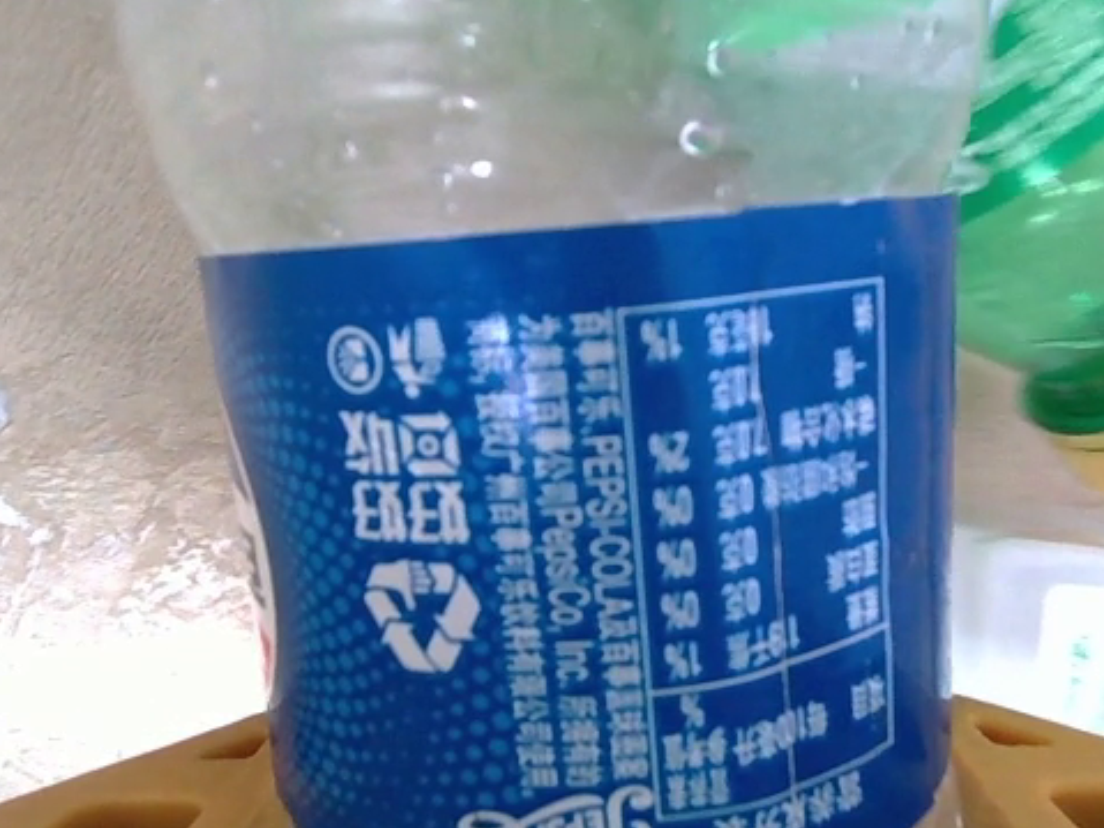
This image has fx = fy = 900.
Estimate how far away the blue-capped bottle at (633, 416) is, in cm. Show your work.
Physical size: about 5.2 cm
Edge pixels: (229, 416), (950, 416)
Apparent size = 950 - 229 = 721 px
Depth = focal length * physical size / apparent size = 900 * 5.2 / 721 = 6.5 cm
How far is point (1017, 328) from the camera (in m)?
0.119
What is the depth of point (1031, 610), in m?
0.123
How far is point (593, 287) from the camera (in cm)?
5.3
